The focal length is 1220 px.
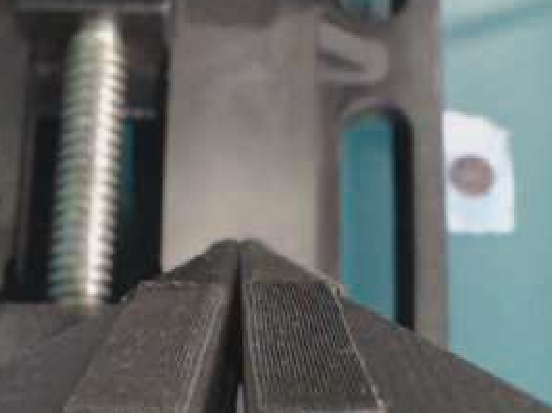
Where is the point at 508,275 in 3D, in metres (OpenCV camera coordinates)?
(0.055, 0.016, 0.289)

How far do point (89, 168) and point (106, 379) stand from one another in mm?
145

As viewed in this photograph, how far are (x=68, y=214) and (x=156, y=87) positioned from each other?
50 millimetres

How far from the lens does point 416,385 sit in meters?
0.103

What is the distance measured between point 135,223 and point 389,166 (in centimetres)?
6.3

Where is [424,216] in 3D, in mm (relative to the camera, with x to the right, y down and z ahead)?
(35, 2, 288)

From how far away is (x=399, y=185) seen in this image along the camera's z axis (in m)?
0.296

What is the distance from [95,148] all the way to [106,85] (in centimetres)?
1.6

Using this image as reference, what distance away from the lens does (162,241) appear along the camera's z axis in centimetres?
26.2

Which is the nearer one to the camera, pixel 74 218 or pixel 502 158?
pixel 74 218

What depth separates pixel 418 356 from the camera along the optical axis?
11.2 centimetres

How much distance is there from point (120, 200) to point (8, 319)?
63 millimetres

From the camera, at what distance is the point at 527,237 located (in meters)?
0.293

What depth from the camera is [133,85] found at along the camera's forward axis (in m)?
0.280

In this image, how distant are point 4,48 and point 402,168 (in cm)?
9.7

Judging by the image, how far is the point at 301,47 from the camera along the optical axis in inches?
10.91

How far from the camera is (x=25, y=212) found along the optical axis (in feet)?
0.891

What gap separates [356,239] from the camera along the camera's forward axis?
0.291 metres

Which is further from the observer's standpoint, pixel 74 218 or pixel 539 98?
pixel 539 98

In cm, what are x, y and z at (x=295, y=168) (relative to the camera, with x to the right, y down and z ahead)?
(0.4, -0.8, 26.9)
